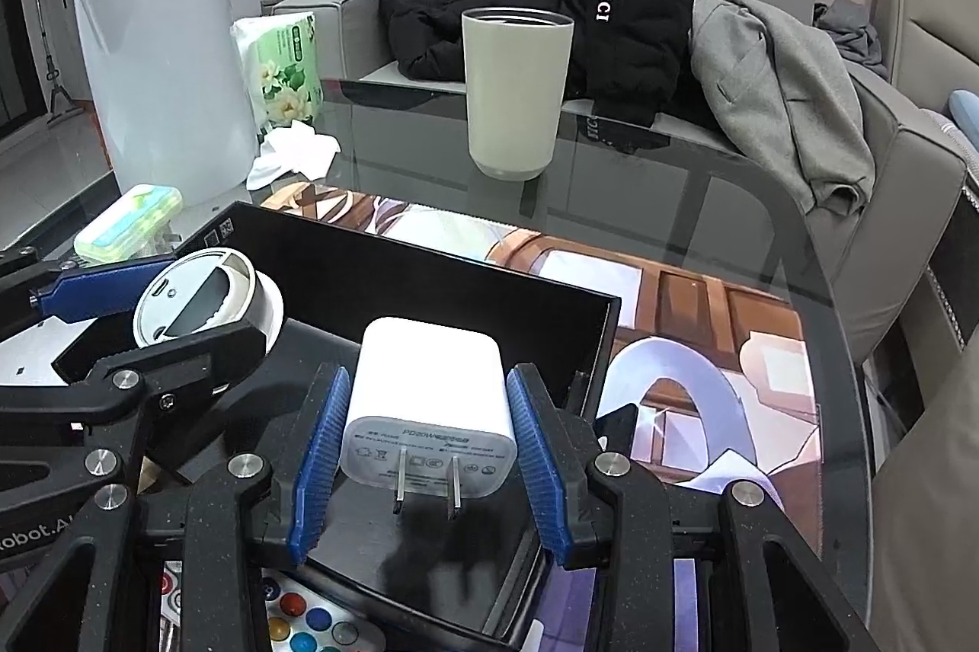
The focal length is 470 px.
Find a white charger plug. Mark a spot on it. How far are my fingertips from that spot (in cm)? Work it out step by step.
Where the fingertips would meet: pixel (431, 391), depth ~ 12.9 cm
White charger plug: pixel (429, 405), depth ~ 10.4 cm
Forward = object depth - fingertip depth = 10.4 - 12.9 = -2.5 cm
Right of the fingertips ~ -0.1 cm
Down from the fingertips ~ -0.4 cm
Straight-line distance = sqrt(forward**2 + right**2 + down**2) = sqrt((-2.5)**2 + (-0.1)**2 + (-0.4)**2) = 2.5 cm
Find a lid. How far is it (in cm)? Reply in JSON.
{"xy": [208, 302], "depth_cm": 14.5}
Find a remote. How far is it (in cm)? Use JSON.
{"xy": [315, 645], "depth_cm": 11.2}
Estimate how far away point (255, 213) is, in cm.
20.6
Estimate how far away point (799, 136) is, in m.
0.55
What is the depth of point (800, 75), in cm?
54.2
